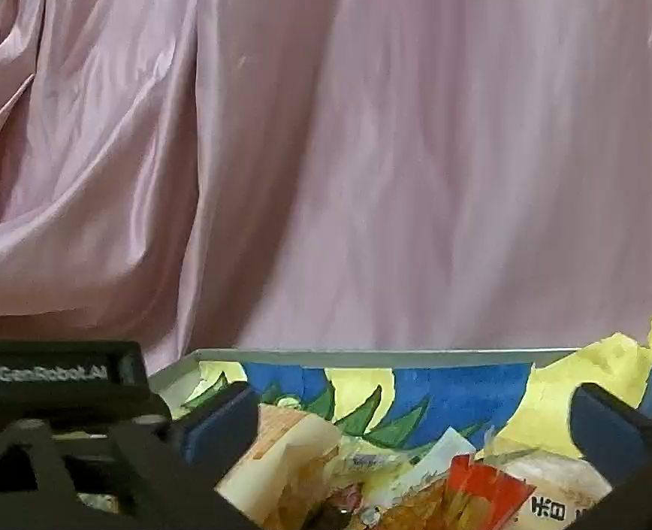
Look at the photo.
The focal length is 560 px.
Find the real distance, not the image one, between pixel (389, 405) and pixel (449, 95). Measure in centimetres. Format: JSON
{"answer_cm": 26}
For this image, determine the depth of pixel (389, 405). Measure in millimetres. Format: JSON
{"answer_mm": 370}
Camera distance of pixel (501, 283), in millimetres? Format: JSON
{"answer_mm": 444}
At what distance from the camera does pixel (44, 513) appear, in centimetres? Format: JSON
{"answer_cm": 6}
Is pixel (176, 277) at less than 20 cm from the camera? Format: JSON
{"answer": false}
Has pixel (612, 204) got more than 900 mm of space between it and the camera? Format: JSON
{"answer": false}
